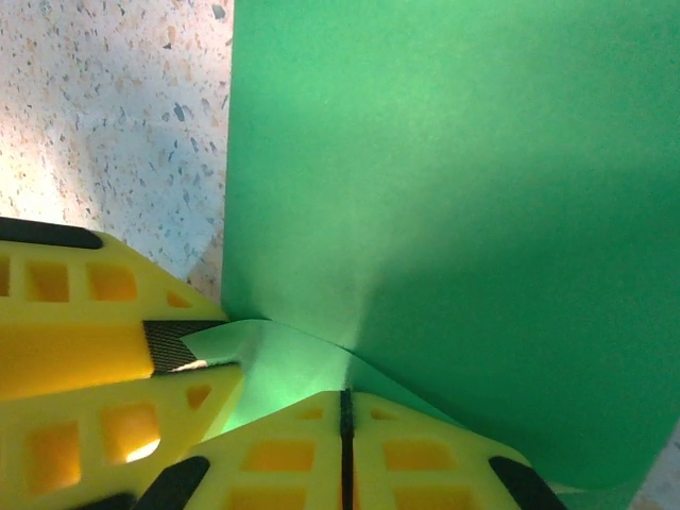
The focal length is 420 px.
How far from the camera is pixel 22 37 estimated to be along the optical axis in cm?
14.3

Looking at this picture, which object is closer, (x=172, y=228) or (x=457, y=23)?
(x=457, y=23)

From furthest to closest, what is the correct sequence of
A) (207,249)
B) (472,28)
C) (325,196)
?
(207,249) > (325,196) > (472,28)

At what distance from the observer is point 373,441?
2.66 inches

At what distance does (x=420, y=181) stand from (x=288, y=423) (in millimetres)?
49

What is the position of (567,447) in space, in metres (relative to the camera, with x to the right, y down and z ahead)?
(0.038, 0.031, 0.068)

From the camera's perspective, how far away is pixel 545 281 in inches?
2.56

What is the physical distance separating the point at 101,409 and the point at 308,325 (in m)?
0.04

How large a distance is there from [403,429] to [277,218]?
5.1 cm

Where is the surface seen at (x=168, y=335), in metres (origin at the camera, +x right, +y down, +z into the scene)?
(-0.039, 0.017, 0.093)

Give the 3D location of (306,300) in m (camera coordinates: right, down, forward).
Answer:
(-0.008, 0.009, 0.094)

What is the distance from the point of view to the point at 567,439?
0.07 metres

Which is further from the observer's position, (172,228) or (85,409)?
(172,228)

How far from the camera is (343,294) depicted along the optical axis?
0.09 meters

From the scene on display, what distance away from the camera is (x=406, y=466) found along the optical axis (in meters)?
0.07

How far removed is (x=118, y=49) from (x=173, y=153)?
35 millimetres

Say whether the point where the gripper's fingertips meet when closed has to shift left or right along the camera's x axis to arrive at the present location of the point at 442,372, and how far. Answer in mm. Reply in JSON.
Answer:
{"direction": "right", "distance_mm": 18}

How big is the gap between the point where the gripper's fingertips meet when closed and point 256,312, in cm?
3.3

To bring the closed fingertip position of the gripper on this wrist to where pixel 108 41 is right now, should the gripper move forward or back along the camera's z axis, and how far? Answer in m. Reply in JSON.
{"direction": "forward", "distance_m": 0.023}

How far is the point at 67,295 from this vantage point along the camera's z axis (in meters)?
0.09

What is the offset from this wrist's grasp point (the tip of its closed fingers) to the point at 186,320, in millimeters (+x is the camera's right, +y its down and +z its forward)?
(-37, -20, 3)

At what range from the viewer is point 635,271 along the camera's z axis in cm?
5.8

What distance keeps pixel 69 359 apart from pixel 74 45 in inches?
3.94

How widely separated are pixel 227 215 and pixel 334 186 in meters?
0.03

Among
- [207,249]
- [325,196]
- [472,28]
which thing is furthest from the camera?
[207,249]

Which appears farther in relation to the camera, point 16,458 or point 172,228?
point 172,228

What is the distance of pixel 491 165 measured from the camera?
66 millimetres
